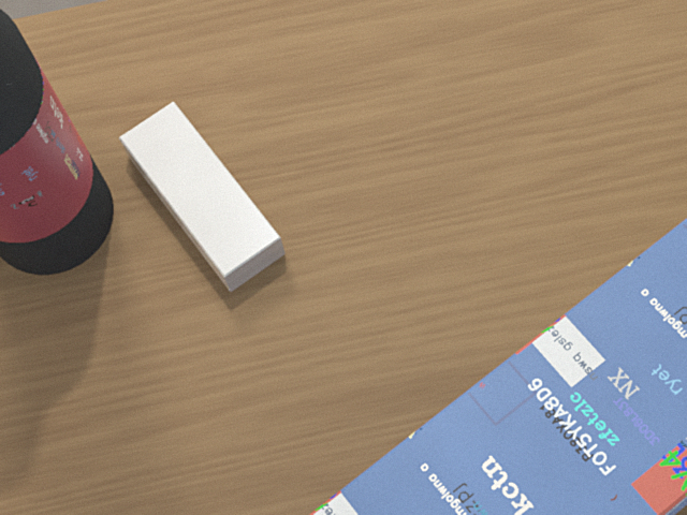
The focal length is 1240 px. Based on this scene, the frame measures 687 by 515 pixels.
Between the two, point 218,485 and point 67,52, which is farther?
point 67,52

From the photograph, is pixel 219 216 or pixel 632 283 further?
pixel 219 216

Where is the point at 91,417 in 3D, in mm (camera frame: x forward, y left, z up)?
(543, 110, -70)

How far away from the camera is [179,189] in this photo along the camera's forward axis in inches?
21.94

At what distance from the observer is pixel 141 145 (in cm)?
56.7

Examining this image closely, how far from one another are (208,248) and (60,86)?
12.6cm

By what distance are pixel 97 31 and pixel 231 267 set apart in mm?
156

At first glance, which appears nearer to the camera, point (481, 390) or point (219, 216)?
point (481, 390)

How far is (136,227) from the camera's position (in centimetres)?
57.4

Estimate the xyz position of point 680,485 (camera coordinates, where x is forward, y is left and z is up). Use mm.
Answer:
(315, -86, -58)

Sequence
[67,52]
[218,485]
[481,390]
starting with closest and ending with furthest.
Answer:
[481,390]
[218,485]
[67,52]

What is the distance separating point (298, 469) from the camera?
529 mm

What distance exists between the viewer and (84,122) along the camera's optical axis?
1.956 ft

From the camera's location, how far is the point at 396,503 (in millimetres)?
318

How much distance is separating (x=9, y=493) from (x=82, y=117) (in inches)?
7.16

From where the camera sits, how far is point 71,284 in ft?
1.86

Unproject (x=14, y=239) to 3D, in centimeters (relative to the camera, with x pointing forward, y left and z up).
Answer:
(52.8, 14.0, 0.8)

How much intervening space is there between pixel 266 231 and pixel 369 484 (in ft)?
0.79

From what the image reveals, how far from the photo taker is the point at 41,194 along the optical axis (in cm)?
50.2

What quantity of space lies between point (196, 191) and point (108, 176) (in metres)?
0.05

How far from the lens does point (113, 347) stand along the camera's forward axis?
21.81 inches

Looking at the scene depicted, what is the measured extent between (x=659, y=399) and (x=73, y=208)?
29.1 cm

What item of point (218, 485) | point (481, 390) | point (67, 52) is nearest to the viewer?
point (481, 390)
